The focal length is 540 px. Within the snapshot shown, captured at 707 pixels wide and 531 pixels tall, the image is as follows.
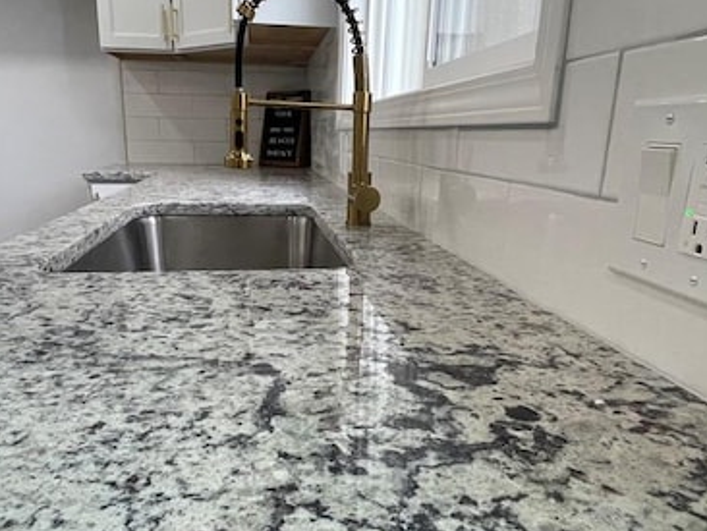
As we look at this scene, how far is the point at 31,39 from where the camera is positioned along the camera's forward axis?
9.11 ft

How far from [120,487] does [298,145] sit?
247cm

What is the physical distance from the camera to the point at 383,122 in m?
1.25

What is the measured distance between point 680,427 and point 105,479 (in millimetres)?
353

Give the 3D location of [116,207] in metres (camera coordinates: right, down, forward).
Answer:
(-0.52, -0.12, 1.17)

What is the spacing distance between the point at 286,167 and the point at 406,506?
8.15ft

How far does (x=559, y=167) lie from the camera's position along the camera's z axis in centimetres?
58

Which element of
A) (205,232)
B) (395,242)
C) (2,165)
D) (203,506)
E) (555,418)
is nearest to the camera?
(203,506)

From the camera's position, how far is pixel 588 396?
1.32 ft

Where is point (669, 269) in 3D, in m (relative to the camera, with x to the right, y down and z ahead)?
(0.24, 0.00, 0.42)

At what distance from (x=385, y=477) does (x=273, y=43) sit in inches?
90.7

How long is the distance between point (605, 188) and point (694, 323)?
150 mm

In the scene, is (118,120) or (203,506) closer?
(203,506)

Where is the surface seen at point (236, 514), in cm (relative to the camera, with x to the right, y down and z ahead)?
(-6, 12, 25)

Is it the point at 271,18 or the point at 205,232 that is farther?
the point at 271,18

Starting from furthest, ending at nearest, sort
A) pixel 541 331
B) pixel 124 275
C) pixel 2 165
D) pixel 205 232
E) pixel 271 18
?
pixel 2 165
pixel 271 18
pixel 205 232
pixel 124 275
pixel 541 331

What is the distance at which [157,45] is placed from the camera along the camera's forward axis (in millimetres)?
2445

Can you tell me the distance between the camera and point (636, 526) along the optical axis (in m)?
0.26

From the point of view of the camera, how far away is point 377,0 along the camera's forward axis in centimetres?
160

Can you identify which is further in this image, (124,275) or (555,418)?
(124,275)

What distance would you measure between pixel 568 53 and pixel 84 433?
1.81ft

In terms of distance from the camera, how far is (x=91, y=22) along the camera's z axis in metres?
2.79

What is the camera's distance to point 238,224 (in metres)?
1.29
